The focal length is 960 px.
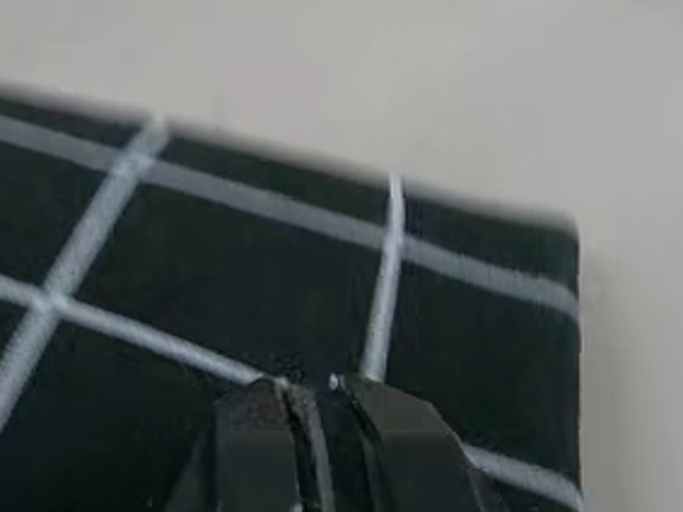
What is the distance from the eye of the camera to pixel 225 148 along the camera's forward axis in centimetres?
14.0

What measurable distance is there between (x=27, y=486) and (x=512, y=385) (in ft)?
0.20

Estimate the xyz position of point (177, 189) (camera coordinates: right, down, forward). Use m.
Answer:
(-0.023, -0.009, 0.131)

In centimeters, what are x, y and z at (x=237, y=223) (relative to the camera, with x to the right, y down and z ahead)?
(-1.4, -0.4, 12.9)

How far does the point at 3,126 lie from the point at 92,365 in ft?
0.15

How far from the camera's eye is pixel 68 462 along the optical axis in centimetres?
9.5

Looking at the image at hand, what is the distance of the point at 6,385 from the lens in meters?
0.10

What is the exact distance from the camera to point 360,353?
0.389 feet

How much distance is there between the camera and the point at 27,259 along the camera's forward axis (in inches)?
4.52

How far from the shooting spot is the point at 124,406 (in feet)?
0.34

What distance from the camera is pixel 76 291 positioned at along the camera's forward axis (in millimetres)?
113

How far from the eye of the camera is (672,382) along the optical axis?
0.15m

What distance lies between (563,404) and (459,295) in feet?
0.06

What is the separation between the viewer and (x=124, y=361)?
107 millimetres

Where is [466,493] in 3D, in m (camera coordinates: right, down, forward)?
(0.009, 0.017, 0.069)
